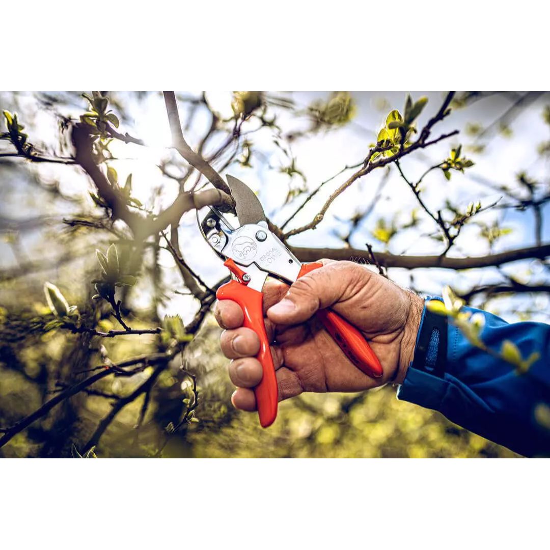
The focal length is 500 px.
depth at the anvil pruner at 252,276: 415 millimeters
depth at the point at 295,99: 517 millimeters
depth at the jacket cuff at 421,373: 432 millimeters
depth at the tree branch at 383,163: 438 millimeters
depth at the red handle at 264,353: 402 millimeters
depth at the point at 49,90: 501 millimeters
